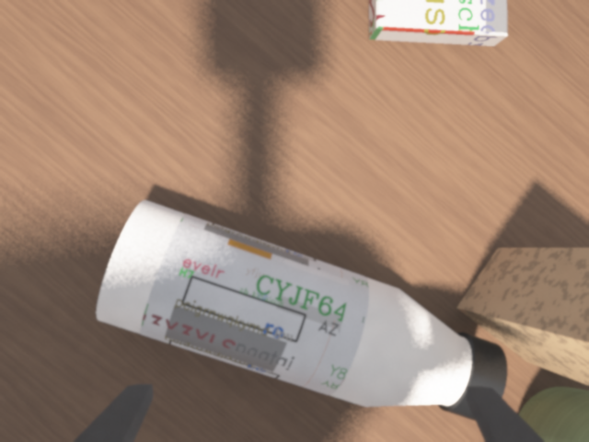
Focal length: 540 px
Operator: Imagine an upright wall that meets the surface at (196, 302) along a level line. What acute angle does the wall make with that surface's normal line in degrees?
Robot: 9 deg.
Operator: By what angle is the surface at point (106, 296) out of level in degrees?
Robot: 29 deg.
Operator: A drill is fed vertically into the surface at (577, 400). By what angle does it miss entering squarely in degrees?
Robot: 86 deg.
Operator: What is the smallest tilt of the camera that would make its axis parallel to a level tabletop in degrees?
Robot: 82 deg.
